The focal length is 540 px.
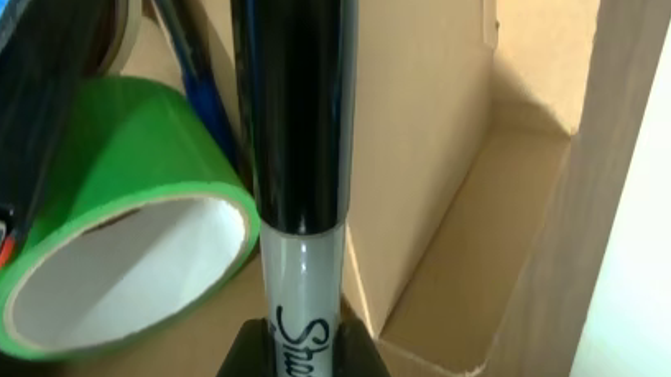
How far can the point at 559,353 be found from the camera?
0.622m

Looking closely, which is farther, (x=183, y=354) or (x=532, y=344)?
(x=532, y=344)

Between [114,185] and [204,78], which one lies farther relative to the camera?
[204,78]

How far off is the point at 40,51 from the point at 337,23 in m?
0.088

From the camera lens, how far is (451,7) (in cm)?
18.8

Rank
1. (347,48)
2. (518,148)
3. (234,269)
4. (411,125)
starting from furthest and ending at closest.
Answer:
(518,148)
(234,269)
(411,125)
(347,48)

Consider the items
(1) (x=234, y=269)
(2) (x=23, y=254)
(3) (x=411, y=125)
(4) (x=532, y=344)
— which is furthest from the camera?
(4) (x=532, y=344)

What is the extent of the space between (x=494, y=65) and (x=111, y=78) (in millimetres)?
169

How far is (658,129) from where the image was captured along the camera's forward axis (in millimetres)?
432

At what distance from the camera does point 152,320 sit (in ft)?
0.666

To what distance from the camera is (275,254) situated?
78mm

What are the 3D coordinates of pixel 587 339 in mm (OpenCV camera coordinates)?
(285, 171, 628)

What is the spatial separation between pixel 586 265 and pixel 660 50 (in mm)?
222

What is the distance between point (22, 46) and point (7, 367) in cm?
14.2

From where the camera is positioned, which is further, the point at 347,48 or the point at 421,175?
the point at 421,175

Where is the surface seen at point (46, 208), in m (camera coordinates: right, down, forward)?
(-0.076, 0.005, 0.137)

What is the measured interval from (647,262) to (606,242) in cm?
3.7

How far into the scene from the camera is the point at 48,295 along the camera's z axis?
7.11 inches

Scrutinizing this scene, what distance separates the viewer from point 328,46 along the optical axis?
0.065m

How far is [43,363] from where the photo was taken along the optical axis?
0.198 metres

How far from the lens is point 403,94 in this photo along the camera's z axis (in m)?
0.173

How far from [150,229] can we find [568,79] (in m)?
0.189

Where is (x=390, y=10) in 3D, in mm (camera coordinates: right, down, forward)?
(16, -51, 152)
